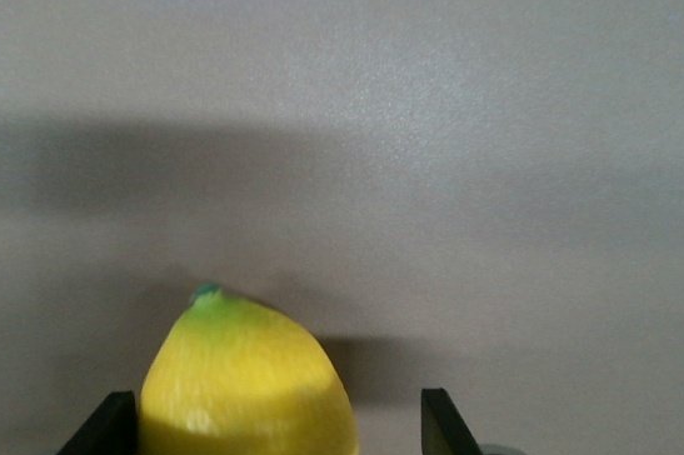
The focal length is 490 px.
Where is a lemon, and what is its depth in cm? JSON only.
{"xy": [249, 425], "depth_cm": 12.6}
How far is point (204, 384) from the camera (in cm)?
13.2
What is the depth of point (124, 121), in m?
0.151
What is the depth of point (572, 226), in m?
0.166
